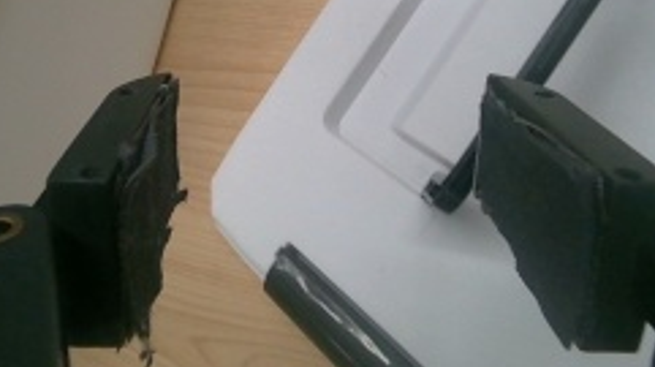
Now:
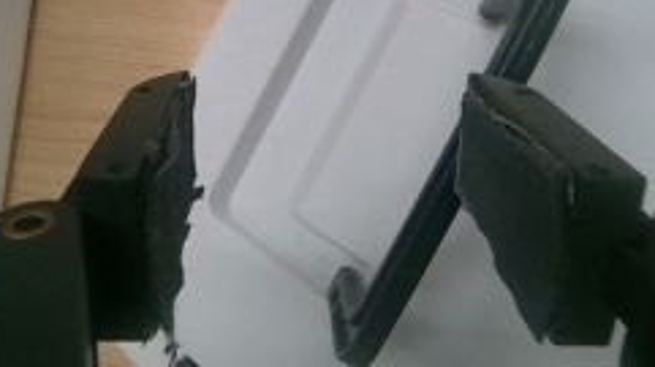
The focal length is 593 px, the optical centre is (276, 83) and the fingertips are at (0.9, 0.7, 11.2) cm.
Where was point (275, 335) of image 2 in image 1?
[372, 227]
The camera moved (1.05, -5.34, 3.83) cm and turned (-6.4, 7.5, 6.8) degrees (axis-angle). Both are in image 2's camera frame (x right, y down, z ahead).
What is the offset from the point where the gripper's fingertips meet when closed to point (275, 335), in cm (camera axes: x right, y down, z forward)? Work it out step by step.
Same point in image 1: (372, 227)
Lens distortion: small
Corrected for the turn = (372, 227) rotated by (6.4, -7.5, -6.8) degrees = (304, 150)
Parallax in y = 150 - 335 = -185 px
Pixels from centre = 150 - 83 = 67 px
Depth = (focal length * move down - pixels from centre * move ahead) / parallax = (593 * (-5.34) - 67 * 3.83) / (-185) = (-3166.62 - 256.61) / (-185) = -3423.23 / (-185) = 18.5 cm
Right of the camera = (x - centre x) * depth / focal length = (275 - 276) * 18.5 / 593 = 0.0 cm
Down from the camera = (y - centre y) * depth / focal length = (335 - 83) * 18.5 / 593 = 7.9 cm
From the fingertips = (right, down, depth) - fingertips = (0.0, 7.9, 18.5) - (0.9, 0.7, 11.2) = (-0.9, 7.2, 7.3) cm
Would the fingertips close on that exact spot? no
